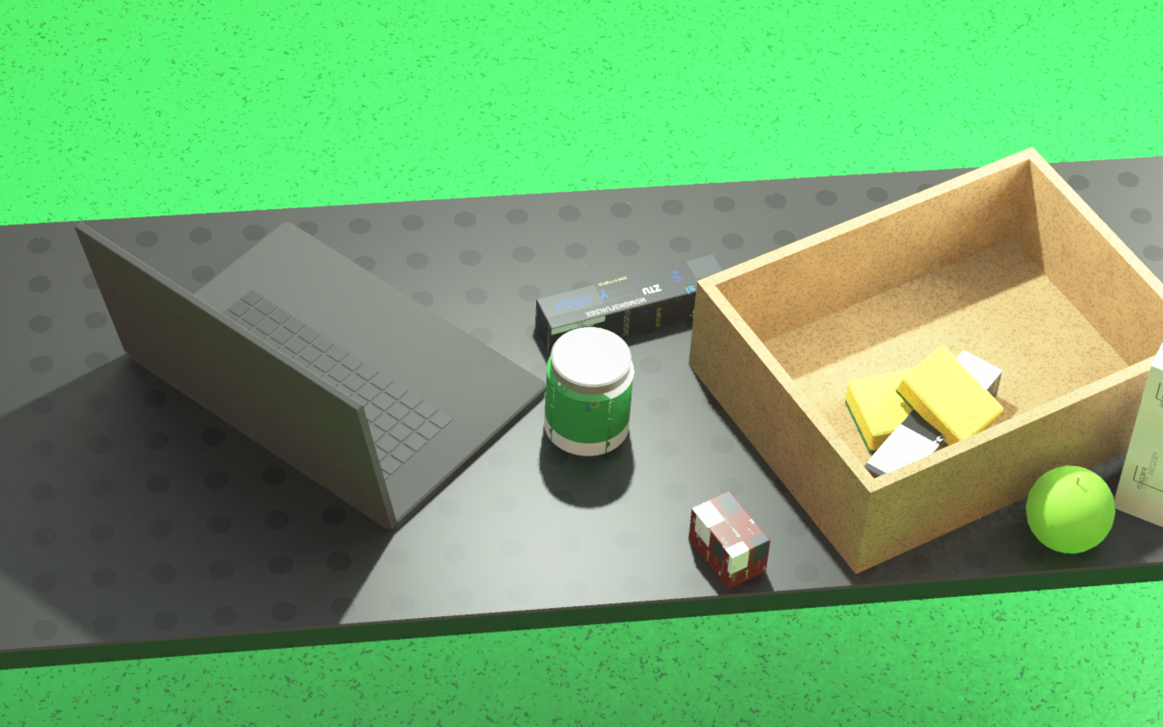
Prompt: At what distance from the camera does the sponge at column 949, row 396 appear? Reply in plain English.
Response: It's 293 centimetres away.

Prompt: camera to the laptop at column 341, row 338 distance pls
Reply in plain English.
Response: 303 centimetres, roughly.

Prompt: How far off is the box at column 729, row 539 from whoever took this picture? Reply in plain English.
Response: Depth: 283 centimetres.

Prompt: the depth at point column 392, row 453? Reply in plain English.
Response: Depth: 293 centimetres.

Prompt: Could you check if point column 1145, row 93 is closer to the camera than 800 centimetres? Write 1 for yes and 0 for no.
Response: 1

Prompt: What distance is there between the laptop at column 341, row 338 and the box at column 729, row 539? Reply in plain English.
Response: It's about 46 centimetres.

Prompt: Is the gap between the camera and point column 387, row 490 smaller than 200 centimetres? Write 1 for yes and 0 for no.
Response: 0

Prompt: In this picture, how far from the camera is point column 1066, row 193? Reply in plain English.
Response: 306 centimetres.

